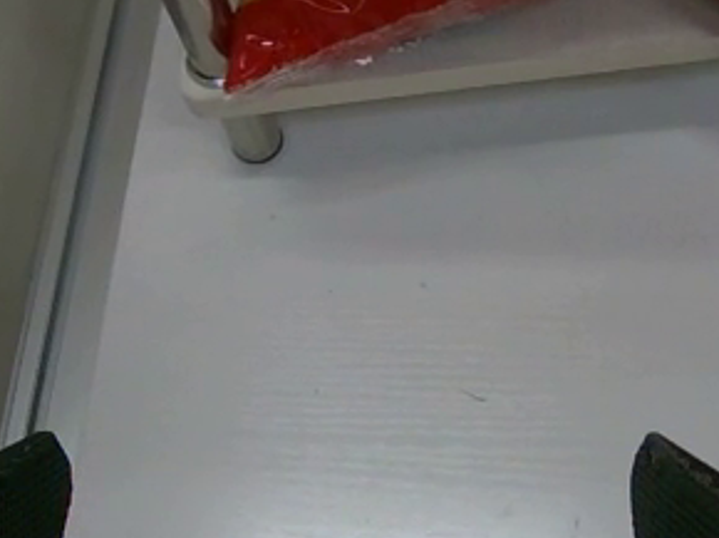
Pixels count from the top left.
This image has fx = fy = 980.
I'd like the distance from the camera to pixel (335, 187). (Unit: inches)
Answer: approximately 18.7 inches
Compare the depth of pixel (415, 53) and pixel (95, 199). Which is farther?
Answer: pixel (95, 199)
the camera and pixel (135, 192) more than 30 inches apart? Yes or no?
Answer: no
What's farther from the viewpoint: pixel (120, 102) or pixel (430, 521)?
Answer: pixel (120, 102)
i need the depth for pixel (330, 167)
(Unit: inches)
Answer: approximately 18.9 inches
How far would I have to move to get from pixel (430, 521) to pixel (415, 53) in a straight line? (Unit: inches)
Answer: approximately 7.7 inches
